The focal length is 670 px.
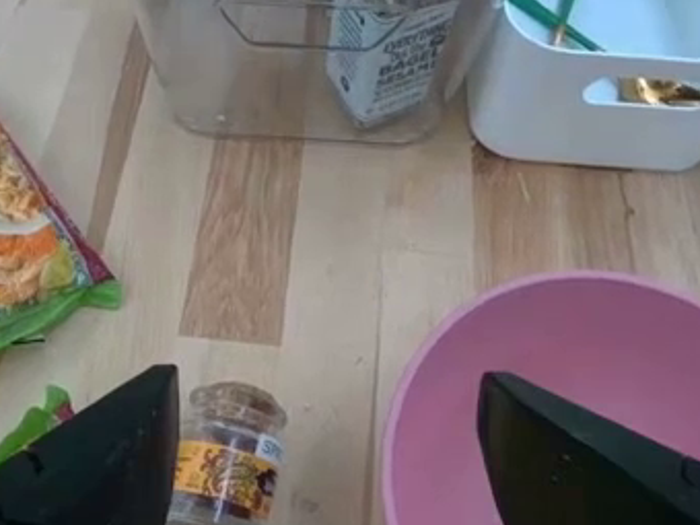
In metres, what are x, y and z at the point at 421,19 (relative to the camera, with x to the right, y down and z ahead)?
(0.027, -0.098, 0.277)

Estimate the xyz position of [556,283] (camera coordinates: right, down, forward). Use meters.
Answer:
(0.072, 0.007, 0.246)

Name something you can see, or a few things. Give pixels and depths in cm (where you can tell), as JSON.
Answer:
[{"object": "white tray", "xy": [643, 52]}, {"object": "small spice jar", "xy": [225, 464], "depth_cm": 23.1}, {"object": "clear bin", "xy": [311, 33]}]

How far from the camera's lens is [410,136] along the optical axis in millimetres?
350

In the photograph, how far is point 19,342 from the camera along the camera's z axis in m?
0.272

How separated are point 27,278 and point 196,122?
0.389 ft

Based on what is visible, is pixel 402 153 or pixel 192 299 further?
pixel 402 153

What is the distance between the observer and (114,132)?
342mm

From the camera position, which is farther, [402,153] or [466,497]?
[402,153]

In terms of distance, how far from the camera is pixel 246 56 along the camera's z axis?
29.6cm

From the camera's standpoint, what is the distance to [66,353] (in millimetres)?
283

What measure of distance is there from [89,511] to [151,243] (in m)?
0.262

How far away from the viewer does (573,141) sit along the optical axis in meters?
0.341

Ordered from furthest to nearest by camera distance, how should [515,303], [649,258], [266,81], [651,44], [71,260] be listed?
[651,44]
[649,258]
[266,81]
[71,260]
[515,303]

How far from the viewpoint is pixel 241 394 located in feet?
0.818

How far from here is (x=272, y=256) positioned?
12.53 inches

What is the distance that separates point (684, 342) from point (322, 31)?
0.605 feet

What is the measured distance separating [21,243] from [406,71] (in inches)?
7.29
